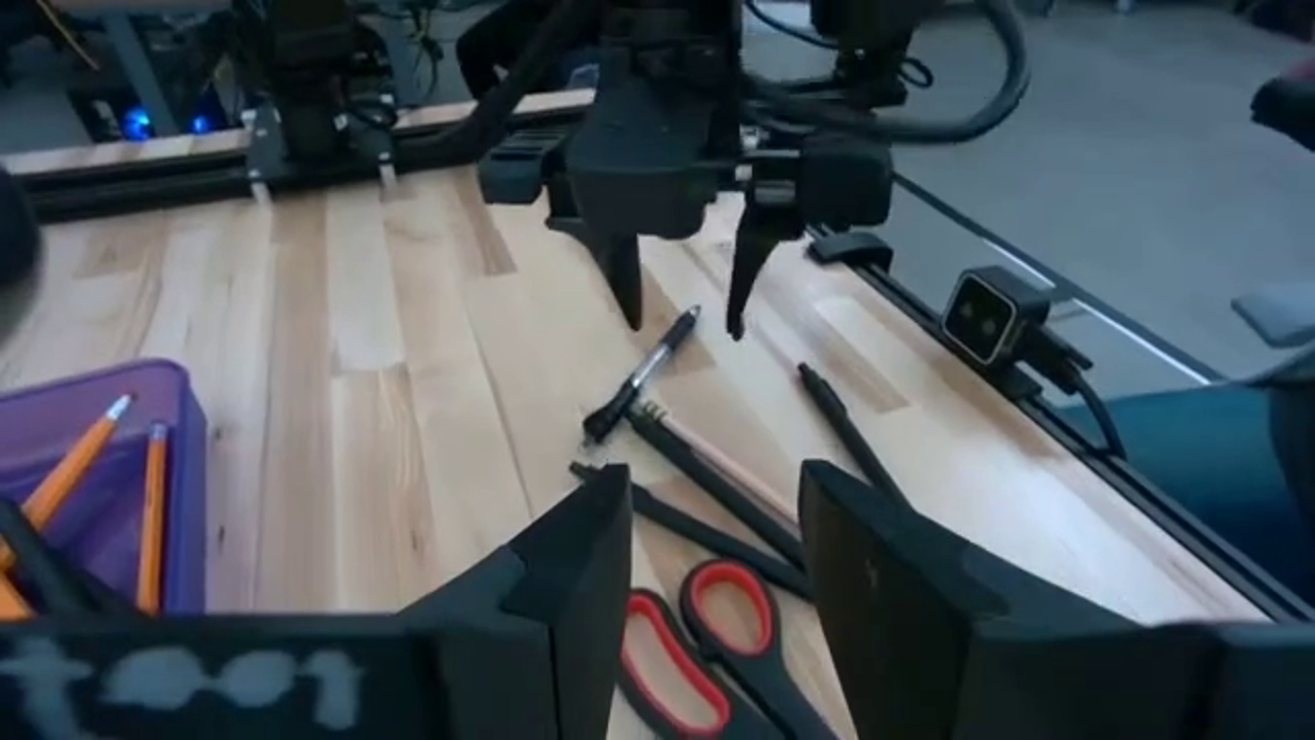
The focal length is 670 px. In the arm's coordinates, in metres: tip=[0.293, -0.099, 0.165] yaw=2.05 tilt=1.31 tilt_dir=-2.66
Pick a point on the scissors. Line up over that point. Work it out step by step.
Scissors: pixel (699, 638)
Where the gripper would land: below the image
Gap right in the image ≈ 0.004 m
Gap up in the image ≈ 0.077 m
Image right, in the arm's axes = (cos(yaw), sin(yaw)) = (cos(2.05), sin(2.05)) = (-0.461, 0.887)
Image up, in the arm's axes = (-sin(yaw), cos(yaw)) = (-0.887, -0.461)
Move = gap right * image right + gap up * image up = 0.004 * (-0.461, 0.887) + 0.077 * (-0.887, -0.461) = (-0.070, -0.032) m
New position = tip + move = (0.293, -0.099) + (-0.070, -0.032) = (0.223, -0.131) m
Distance to move = sqrt((-0.070)^2 + (-0.032)^2) = 0.077 m
Lined up before moving (within 0.02 m)? 0.077 >= 0.02, so no
